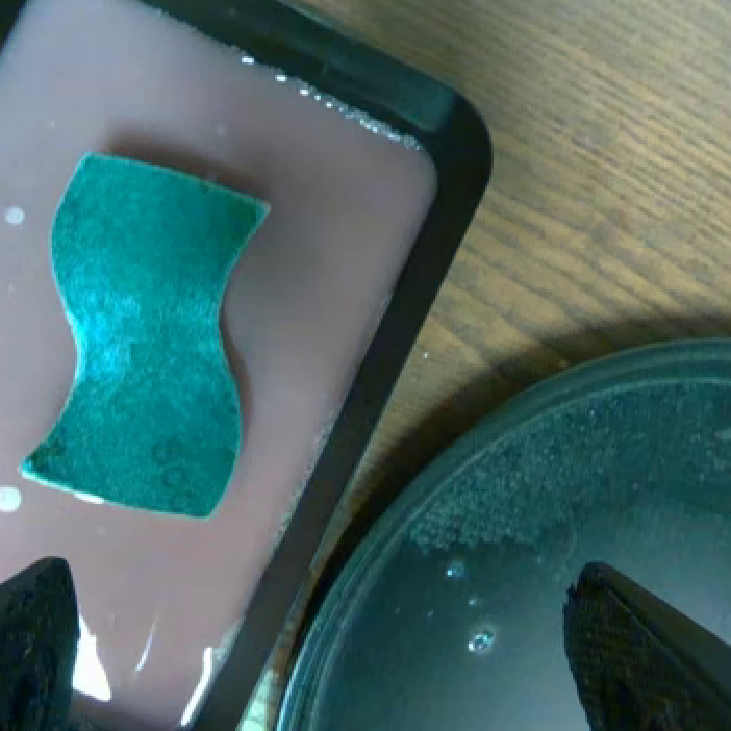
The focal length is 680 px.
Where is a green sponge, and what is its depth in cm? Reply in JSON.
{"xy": [155, 228], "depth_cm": 22.5}
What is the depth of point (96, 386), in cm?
22.5
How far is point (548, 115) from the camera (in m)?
0.278
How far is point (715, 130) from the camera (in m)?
0.288
